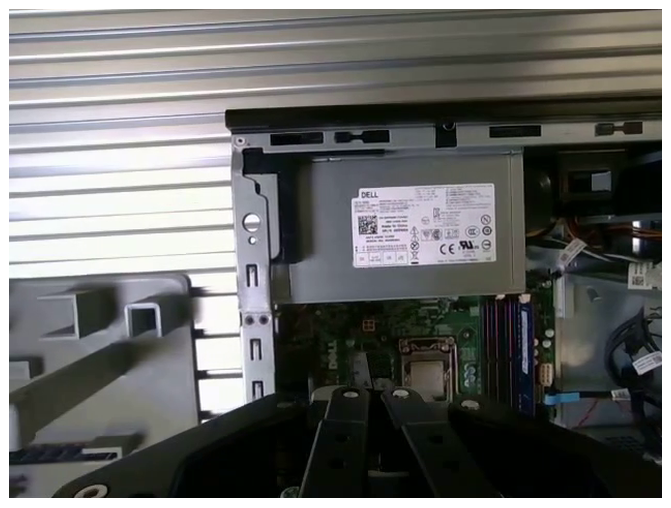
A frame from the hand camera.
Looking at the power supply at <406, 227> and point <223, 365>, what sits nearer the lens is the power supply at <406, 227>.
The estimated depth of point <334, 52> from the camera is 36.4 cm.
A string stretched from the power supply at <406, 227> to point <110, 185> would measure 29.2 cm.
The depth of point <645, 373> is 36.8 cm.
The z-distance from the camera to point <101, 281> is 37.6 cm.
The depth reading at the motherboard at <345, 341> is 36.5 cm.
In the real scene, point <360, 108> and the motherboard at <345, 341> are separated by 21.9 cm, point to point.
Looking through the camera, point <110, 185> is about 37.3 cm away.
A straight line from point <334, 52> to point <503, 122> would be 20.9 cm long.
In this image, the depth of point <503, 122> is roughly 20.9 cm.
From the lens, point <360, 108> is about 20.7 cm away.
